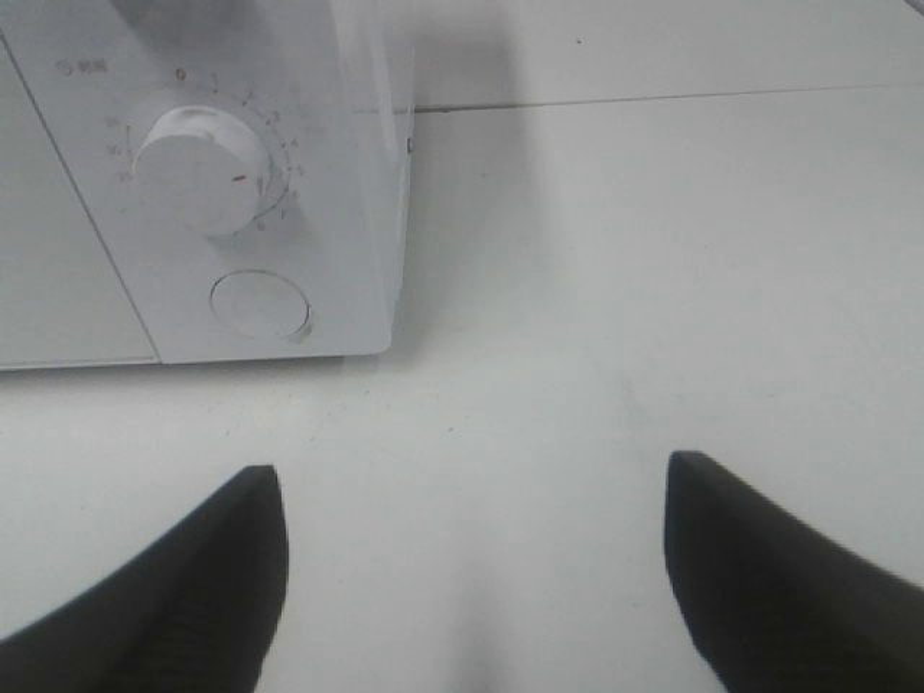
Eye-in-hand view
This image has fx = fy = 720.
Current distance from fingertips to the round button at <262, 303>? It measures 17.0 centimeters.
